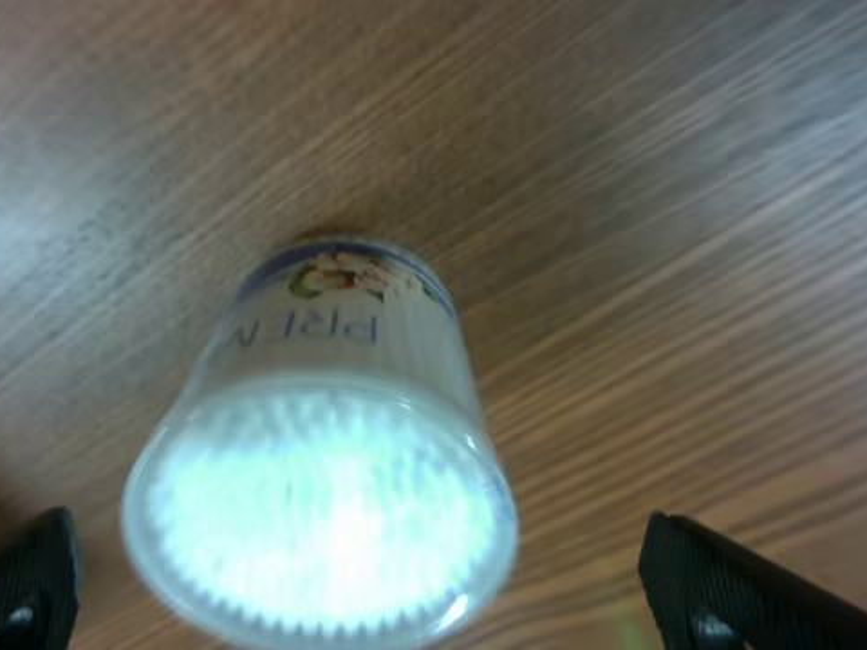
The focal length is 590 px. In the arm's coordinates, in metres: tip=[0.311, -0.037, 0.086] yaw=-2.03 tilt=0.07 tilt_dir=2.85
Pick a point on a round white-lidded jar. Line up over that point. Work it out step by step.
Round white-lidded jar: at (318, 515)
Spot straight below the gripper: (374, 471)
Gap right in the image ≈ -0.010 m
Gap up in the image ≈ -0.011 m
Image right, in the arm's axes = (cos(yaw), sin(yaw)) = (cos(-2.03), sin(-2.03)) = (-0.443, -0.896)
Image up, in the arm's axes = (-sin(yaw), cos(yaw)) = (0.896, -0.443)
Move = gap right · image right + gap up · image up = -0.010 · (-0.443, -0.896) + (-0.011) · (0.896, -0.443) = (-0.005, 0.014) m
New position = tip + move = (0.311, -0.037) + (-0.005, 0.014) = (0.306, -0.023) m
Length of the move = √((-0.005)² + 0.014²) = 0.015 m
Lined up before the move (within 0.02 m)? 0.015 < 0.02, so yes
